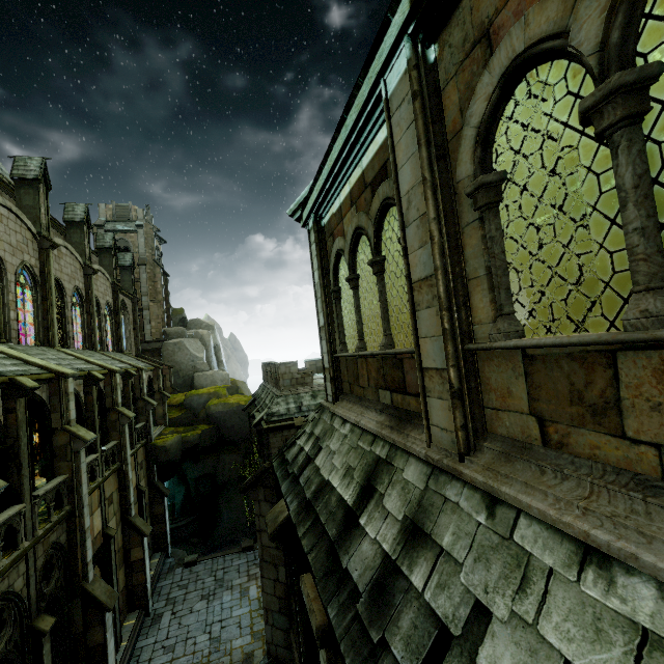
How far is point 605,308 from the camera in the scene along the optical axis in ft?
28.6

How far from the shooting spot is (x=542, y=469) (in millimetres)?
2219

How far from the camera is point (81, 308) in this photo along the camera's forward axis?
24250 mm

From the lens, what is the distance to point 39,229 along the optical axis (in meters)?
18.9

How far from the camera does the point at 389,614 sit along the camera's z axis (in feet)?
8.41

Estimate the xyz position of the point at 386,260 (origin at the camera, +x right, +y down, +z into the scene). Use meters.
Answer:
(0.72, -0.94, 4.41)

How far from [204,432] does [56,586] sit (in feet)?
59.6

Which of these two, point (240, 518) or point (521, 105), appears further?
point (240, 518)

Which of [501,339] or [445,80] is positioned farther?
[445,80]

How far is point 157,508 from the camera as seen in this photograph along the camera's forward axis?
2473cm

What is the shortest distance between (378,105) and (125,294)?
36937 millimetres

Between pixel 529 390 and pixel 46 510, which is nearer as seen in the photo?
pixel 529 390

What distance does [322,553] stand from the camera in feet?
12.4

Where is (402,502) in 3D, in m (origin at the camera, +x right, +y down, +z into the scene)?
(0.68, 1.65, 3.21)

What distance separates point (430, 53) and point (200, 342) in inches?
1716

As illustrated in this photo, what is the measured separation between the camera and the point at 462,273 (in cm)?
287

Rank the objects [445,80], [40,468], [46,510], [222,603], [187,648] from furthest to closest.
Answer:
[222,603] → [40,468] → [187,648] → [46,510] → [445,80]

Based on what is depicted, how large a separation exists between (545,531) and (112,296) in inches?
1415

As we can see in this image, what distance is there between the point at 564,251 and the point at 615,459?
883 cm

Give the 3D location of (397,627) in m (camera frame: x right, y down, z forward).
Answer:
(0.48, 2.16, 2.43)

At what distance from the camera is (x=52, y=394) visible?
13.6 m

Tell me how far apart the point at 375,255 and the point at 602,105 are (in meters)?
2.93

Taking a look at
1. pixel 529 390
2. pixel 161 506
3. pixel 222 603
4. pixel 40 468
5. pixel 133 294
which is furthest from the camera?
pixel 133 294
